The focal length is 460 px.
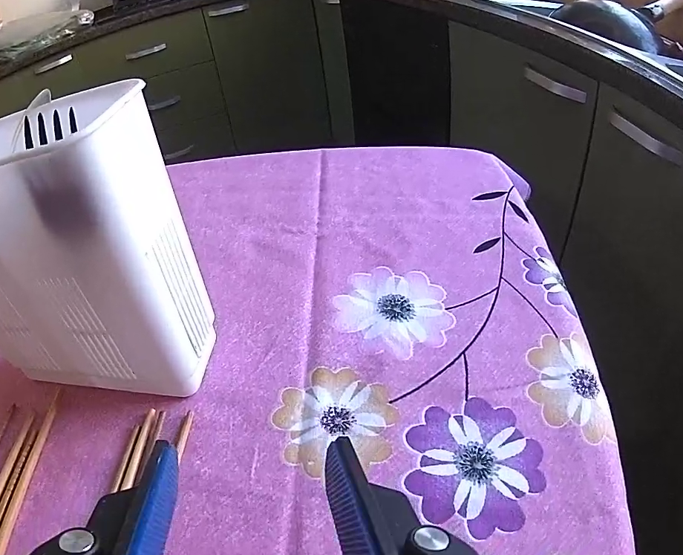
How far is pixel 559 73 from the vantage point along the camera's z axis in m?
0.597

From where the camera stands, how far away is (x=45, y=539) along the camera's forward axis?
0.167 m

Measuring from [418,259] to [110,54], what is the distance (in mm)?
1552

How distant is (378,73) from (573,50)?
77.2 centimetres

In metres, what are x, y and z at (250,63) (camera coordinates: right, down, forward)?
(-0.302, -0.816, 1.576)

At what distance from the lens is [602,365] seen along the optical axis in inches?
26.65

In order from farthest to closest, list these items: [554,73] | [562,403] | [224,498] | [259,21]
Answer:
[259,21] → [554,73] → [562,403] → [224,498]

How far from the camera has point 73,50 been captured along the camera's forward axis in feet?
4.197

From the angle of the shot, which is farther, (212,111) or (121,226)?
(212,111)

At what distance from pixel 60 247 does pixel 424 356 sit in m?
0.191

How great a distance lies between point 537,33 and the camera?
1.961 feet

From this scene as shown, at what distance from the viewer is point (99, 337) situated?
197 millimetres

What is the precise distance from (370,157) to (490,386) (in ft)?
0.858

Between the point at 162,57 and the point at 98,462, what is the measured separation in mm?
1601

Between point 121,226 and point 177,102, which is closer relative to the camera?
point 121,226

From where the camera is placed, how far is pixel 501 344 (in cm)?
25.4

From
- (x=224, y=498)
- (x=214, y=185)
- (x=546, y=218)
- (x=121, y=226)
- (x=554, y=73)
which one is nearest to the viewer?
(x=121, y=226)

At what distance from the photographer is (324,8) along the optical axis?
1.425m

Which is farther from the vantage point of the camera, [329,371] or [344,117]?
[344,117]

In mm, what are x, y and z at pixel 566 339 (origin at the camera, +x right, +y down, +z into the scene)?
(139, 32, 254)

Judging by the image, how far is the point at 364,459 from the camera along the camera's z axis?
20.5cm

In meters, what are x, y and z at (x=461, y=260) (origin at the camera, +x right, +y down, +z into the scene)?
(0.083, -0.013, 0.309)

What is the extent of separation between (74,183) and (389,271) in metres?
0.208
